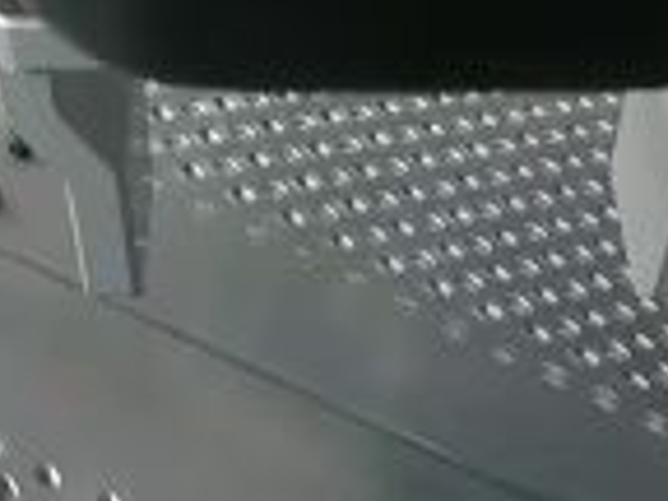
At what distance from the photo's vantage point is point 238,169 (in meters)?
0.52

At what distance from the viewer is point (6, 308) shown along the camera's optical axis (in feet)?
1.45

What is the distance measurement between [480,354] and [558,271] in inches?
2.46

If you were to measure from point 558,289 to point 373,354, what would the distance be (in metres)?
0.09

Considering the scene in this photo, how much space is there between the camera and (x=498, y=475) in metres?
0.47

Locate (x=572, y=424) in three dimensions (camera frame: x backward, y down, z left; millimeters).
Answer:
(-501, 61, -84)

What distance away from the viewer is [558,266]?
55.0 cm

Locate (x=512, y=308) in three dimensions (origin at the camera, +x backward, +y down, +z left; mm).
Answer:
(-525, 21, -66)

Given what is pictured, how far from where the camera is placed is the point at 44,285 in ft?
1.49

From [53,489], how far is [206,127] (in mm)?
167

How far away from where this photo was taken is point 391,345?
493 mm

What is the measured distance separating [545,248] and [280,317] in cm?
12.5

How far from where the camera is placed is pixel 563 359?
51.9cm

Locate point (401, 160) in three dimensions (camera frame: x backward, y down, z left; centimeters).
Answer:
(-55.5, -3.6, -2.6)

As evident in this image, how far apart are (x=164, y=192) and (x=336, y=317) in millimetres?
75

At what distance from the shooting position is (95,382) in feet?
1.44

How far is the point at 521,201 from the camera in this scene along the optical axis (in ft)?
1.85

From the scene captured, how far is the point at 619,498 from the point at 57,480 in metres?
0.19
